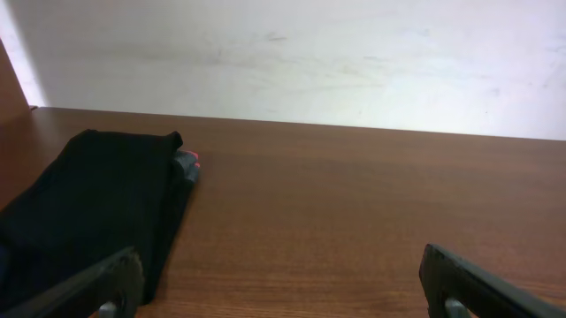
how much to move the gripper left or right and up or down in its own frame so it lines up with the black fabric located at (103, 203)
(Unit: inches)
left: 7.9 inches, then down: 4.3 inches
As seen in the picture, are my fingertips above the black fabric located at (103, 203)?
no
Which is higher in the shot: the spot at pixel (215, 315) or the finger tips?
the finger tips
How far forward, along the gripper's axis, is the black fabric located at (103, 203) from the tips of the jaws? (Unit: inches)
7.4 inches
